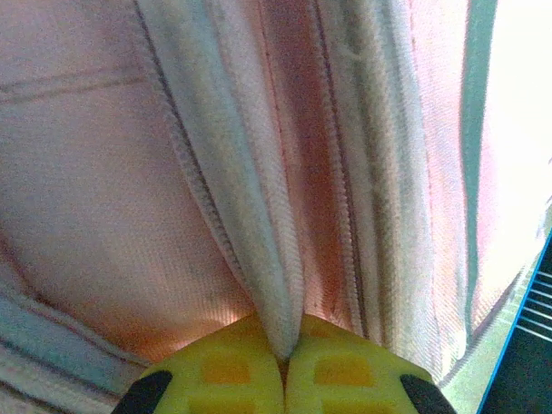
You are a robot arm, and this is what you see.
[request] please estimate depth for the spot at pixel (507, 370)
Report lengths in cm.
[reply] 62.1 cm
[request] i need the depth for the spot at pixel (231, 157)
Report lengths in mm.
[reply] 69 mm
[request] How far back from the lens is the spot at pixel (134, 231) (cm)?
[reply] 8.3 cm
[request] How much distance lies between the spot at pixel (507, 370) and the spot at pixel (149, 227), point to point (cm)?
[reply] 75.5 cm
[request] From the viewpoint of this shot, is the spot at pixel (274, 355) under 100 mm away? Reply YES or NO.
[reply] YES
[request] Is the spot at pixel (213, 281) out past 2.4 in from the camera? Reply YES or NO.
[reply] YES
